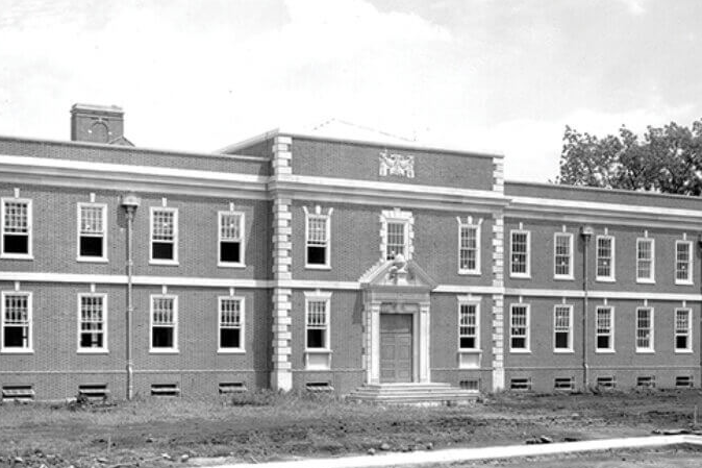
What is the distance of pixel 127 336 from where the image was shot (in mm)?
36623

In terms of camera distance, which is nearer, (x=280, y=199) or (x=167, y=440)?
(x=167, y=440)

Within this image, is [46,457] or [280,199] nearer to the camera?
[46,457]

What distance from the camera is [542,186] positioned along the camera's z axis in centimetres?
4571

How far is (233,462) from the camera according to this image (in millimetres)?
21741

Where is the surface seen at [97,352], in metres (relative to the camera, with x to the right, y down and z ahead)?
(-8.17, 3.83, 36.22)

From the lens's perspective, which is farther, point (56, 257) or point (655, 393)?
point (655, 393)

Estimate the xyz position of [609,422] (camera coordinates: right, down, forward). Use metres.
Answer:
(7.19, 5.24, 31.10)

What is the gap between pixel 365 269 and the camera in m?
40.3

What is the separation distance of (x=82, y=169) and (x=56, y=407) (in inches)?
299

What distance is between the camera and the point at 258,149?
40.1 meters

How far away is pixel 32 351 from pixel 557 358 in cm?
2118

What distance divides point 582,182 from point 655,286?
23525mm

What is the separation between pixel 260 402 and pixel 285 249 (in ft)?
20.1

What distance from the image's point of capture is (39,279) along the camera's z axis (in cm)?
3547

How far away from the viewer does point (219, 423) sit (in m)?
28.7

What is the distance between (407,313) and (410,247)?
7.86 ft

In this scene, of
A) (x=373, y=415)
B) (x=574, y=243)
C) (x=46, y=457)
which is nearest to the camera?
(x=46, y=457)

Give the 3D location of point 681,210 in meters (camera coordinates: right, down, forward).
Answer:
(14.63, -1.06, 49.52)

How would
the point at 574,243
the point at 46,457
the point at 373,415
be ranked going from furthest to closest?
the point at 574,243
the point at 373,415
the point at 46,457

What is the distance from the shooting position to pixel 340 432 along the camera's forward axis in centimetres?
2658

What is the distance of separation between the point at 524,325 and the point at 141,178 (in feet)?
56.0

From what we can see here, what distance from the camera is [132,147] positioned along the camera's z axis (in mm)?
36801
